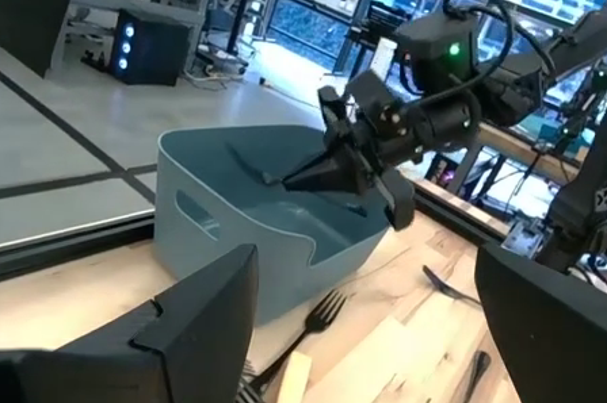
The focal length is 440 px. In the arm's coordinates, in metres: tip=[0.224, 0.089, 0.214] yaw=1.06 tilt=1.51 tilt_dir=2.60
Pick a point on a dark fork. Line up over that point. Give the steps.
Dark fork: at (321, 317)
Going straight down, the gripper lands: below the image
Offset right in the image ≈ 0.068 m
Offset up in the image ≈ 0.251 m
Image right, in the arm's axes = (cos(yaw), sin(yaw)) = (cos(1.06), sin(1.06)) = (0.489, 0.872)
Image up, in the arm's axes = (-sin(yaw), cos(yaw)) = (-0.872, 0.489)
Move = offset right × image right + offset up × image up = 0.068 × (0.489, 0.872) + 0.251 × (-0.872, 0.489) = (-0.186, 0.182) m
Goal = tip + move = (0.224, 0.089) + (-0.186, 0.182) = (0.038, 0.271) m
Distance to move = √((-0.186)² + 0.182²) = 0.260 m
Lined up already (within 0.02 m)? 0.260 ≥ 0.02, so no
